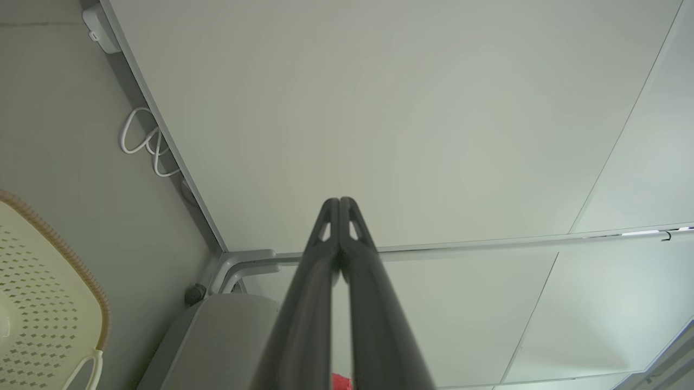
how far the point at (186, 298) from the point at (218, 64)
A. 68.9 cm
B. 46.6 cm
A.
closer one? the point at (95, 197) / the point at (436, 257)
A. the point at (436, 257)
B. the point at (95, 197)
B.
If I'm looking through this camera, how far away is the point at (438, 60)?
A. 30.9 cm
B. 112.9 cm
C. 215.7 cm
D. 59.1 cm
D.
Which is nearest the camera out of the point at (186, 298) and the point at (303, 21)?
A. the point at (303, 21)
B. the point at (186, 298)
A.
